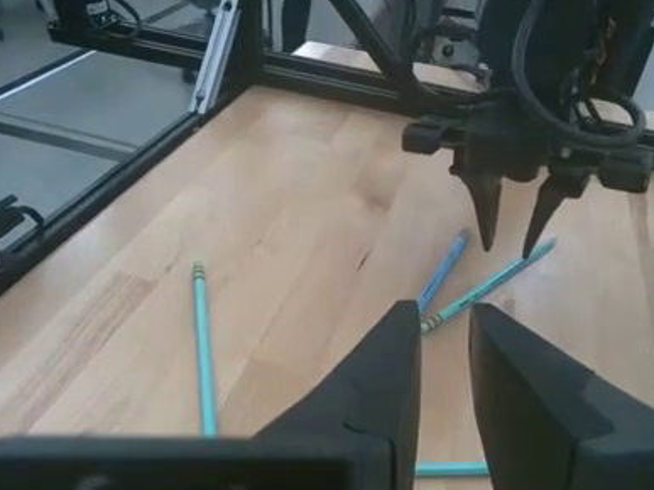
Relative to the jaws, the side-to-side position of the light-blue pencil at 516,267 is 9.4 centimetres right.
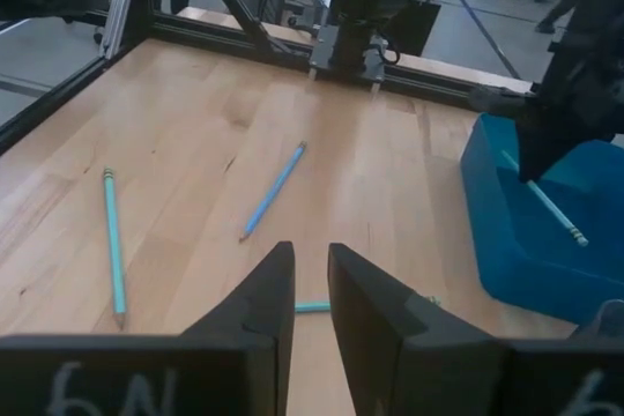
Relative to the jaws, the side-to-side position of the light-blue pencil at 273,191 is 1.2 centimetres left.
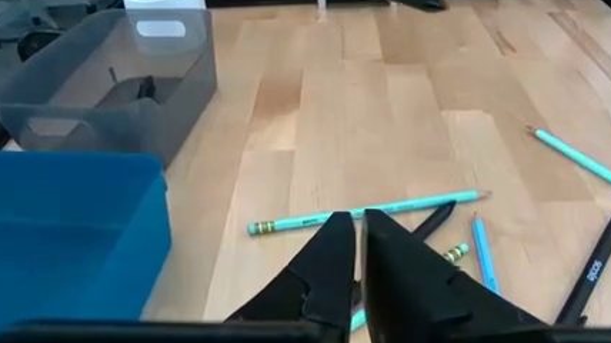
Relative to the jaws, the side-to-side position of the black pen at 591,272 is 16.5 centimetres right.
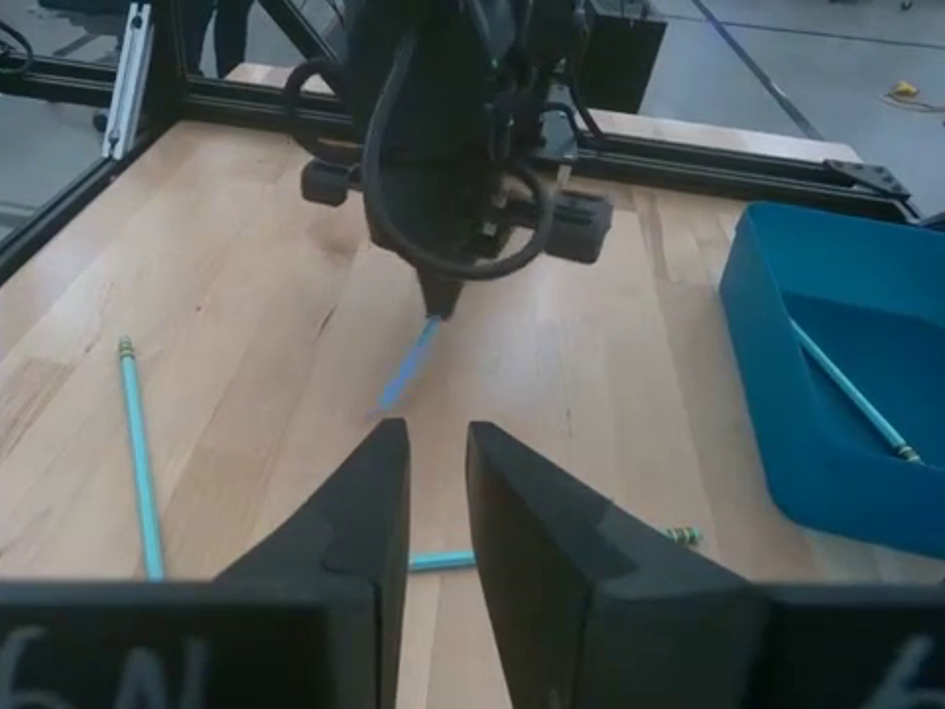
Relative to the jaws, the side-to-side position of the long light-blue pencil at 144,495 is 13.0 centimetres left.
